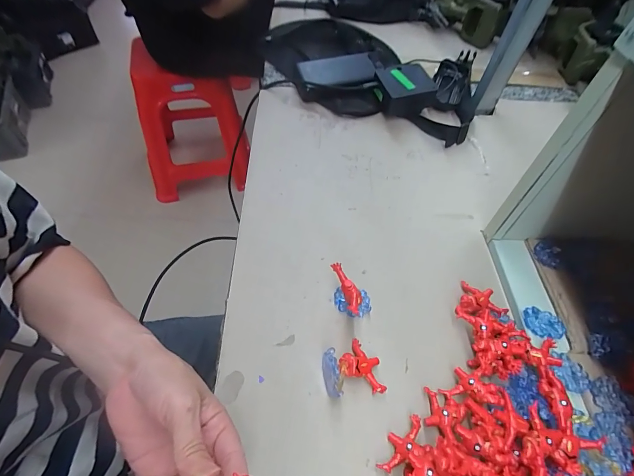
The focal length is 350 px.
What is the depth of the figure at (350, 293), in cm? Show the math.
Edge pixels: (330, 266), (370, 310)
Actual span ≈ 5.8 cm
Span in pixels = √((370 - 330)² + (310 - 266)²) = 59 px
Depth = focal length · actual span / span in pixels = 350 · 5.8 / 59 = 34.4 cm
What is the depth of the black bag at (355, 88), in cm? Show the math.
Edge pixels: (262, 50), (470, 99)
Actual span ≈ 37.0 cm
Span in pixels = √((470 - 262)² + (99 - 50)²) = 214 px
Depth = focal length · actual span / span in pixels = 350 · 37.0 / 214 = 60.5 cm
